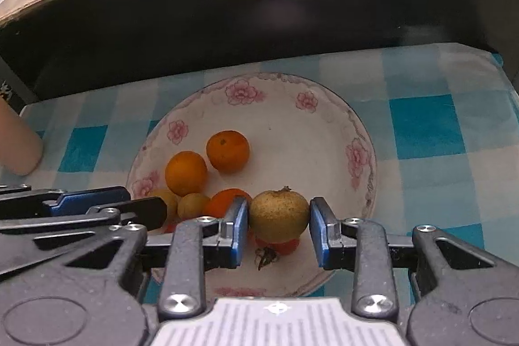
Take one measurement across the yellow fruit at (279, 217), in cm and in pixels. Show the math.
Physical span: about 2.2 cm
Edges: (273, 191), (285, 242)
Apparent span = sqrt((285 - 273)^2 + (242 - 191)^2) = 52 px
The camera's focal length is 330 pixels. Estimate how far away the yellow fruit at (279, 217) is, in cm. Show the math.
Depth = focal length * physical span / apparent span = 330 * 2.2 / 52 = 14.0 cm
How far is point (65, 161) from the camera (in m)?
0.311
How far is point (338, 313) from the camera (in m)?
0.055
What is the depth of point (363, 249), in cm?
8.1
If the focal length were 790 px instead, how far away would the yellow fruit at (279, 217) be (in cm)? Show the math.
Depth = focal length * physical span / apparent span = 790 * 2.2 / 52 = 33.4 cm
